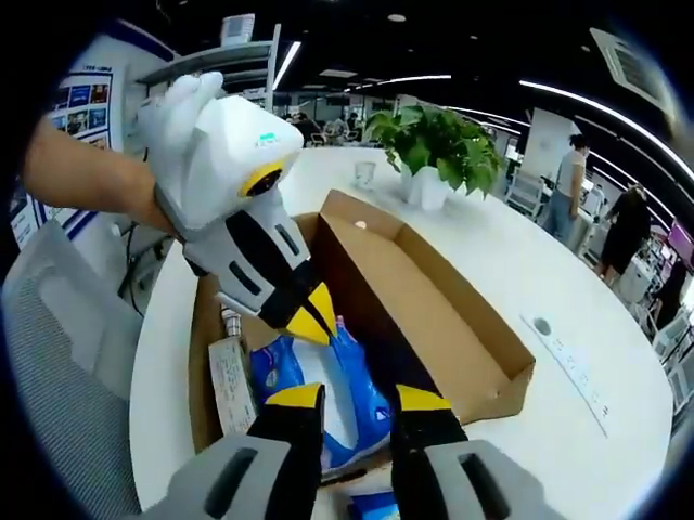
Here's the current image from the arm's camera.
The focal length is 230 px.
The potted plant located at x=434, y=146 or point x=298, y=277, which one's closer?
Point x=298, y=277 is nearer the lens.

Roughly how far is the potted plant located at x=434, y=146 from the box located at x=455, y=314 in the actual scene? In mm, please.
400 mm or so.

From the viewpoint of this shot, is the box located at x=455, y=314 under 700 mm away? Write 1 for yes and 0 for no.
1

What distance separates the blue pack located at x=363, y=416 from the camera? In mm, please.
139 mm from the camera.

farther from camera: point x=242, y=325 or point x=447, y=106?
Point x=447, y=106, by depth.

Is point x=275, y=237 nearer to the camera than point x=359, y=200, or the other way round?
Pretty sure it's point x=275, y=237.

